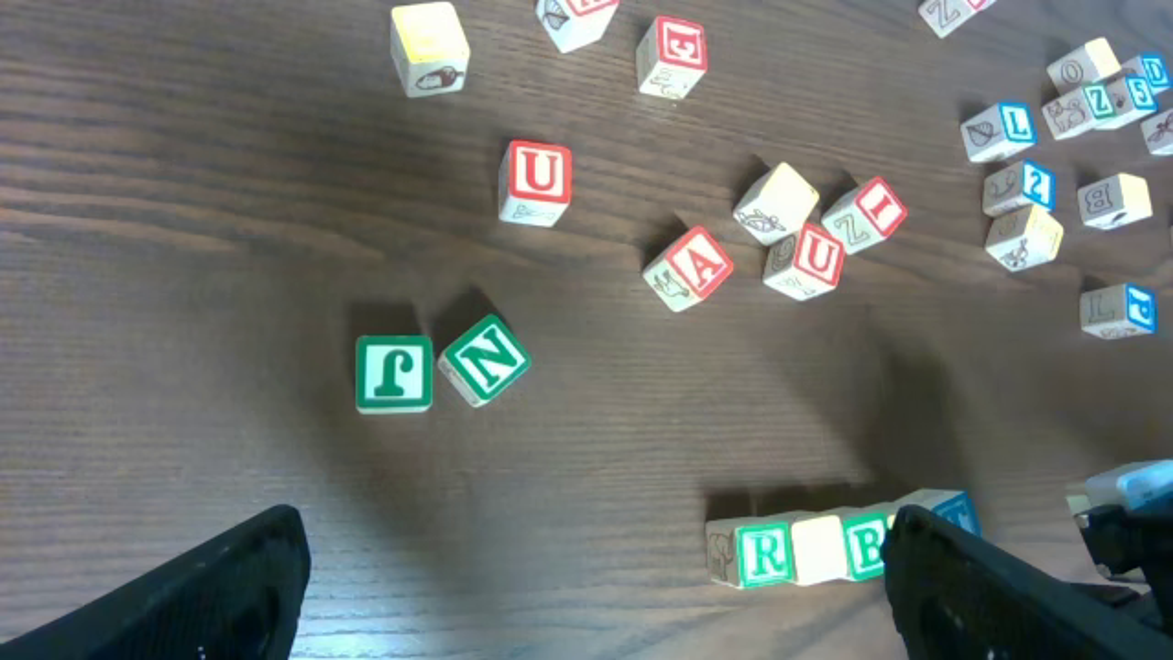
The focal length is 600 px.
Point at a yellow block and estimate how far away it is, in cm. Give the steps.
Location: (422, 33)
Edges: (400, 36), (460, 29)
Size in the image = √((460 − 400)² + (36 − 29)²) = 60 px
Physical size ≈ 2.9 cm
Distance from the camera = focal length × physical size / size in the image = 600 × 2.9 / 60 = 29.0 cm
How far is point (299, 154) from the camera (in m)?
0.28
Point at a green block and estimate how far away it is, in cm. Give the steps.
Location: (393, 374)
Edges: (356, 374), (431, 374)
Size in the image = 431 − 356 = 75 px
Physical size ≈ 3.0 cm
Distance from the camera = focal length × physical size / size in the image = 600 × 3.0 / 75 = 24.0 cm
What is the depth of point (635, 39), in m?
0.36
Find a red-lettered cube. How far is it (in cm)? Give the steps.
Location: (536, 176)
Edges: (535, 143), (535, 224)
Size in the image = 224 − 143 = 81 px
Physical size ≈ 3.9 cm
Distance from the camera = focal length × physical size / size in the image = 600 × 3.9 / 81 = 28.9 cm
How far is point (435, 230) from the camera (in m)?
0.30
